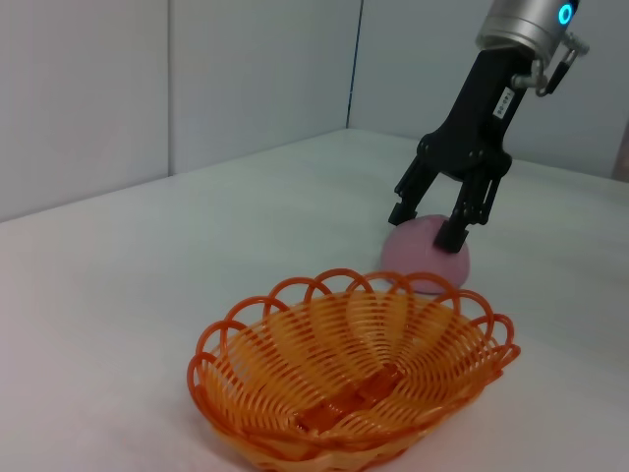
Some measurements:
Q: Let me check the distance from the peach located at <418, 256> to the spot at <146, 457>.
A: 221 mm
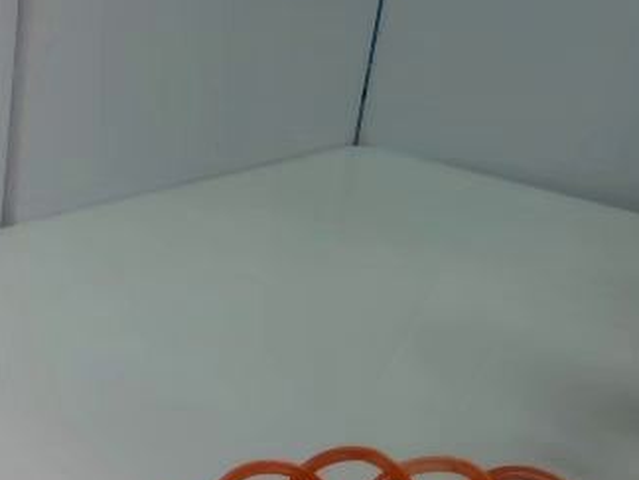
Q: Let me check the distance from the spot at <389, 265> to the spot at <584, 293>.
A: 102 mm
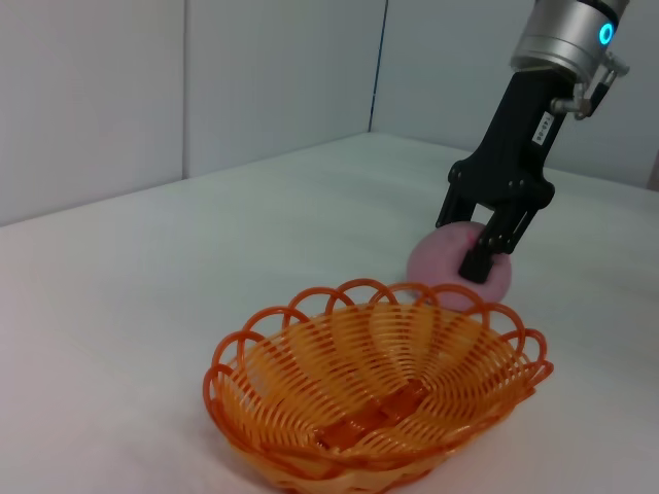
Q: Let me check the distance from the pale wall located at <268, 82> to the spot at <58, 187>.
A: 257 mm
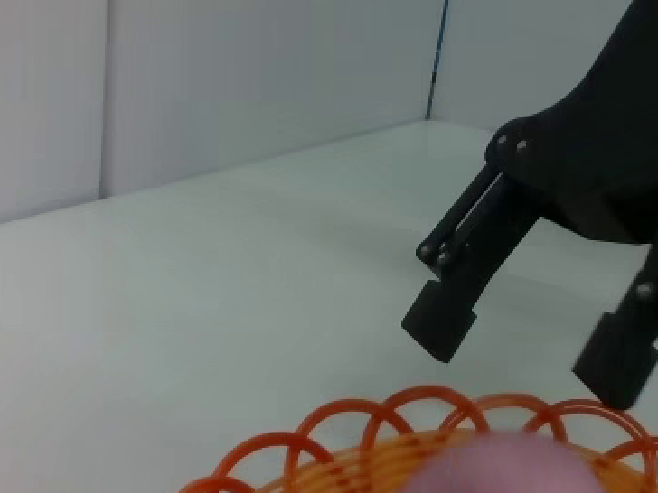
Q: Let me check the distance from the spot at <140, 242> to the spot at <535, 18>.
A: 414 mm
